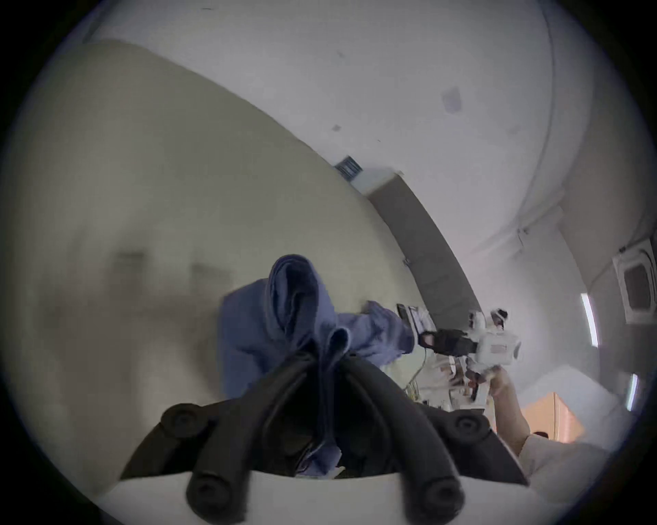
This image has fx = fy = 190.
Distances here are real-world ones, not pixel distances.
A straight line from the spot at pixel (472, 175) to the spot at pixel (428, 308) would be 165.5 centimeters long.
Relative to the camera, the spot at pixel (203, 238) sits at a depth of 21.3 centimeters.
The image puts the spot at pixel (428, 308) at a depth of 94.9 centimeters.
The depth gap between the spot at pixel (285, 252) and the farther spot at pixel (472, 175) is 122.6 centimeters.
